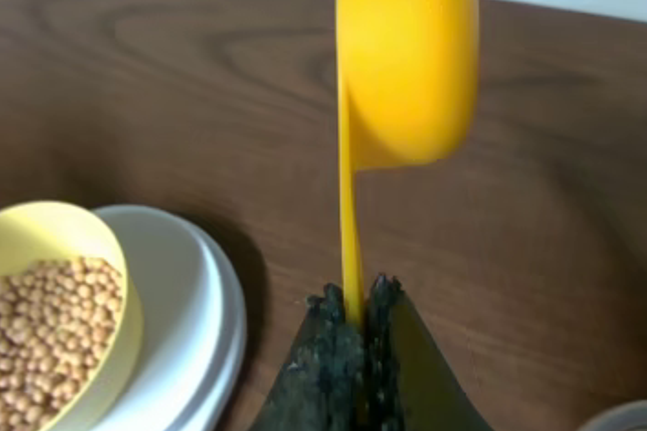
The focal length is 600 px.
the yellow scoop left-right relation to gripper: Right.
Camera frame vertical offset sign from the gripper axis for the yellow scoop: Up.
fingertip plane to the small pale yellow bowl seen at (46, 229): 7.1 in.
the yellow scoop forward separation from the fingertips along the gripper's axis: 1.8 in.
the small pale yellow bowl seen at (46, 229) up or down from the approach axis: Down.
